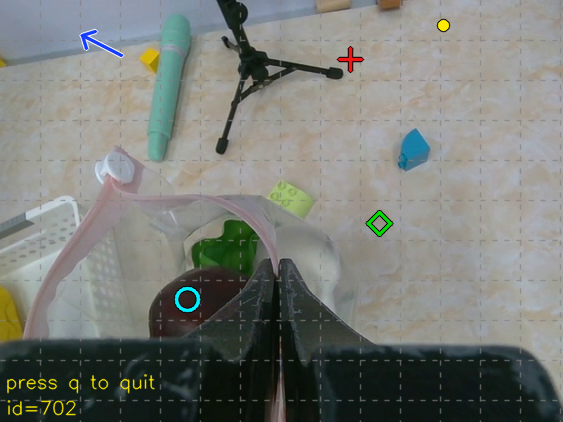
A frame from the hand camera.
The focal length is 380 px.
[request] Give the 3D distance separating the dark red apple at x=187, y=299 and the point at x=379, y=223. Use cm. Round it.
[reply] 29 centimeters
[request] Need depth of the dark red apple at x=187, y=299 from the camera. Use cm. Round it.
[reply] 20 centimeters
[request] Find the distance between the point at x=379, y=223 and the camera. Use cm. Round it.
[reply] 44 centimeters
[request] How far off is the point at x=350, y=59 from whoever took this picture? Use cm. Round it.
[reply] 53 centimeters
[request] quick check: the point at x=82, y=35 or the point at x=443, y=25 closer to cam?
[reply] the point at x=443, y=25
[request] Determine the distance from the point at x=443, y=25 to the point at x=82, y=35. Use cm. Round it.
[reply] 58 centimeters
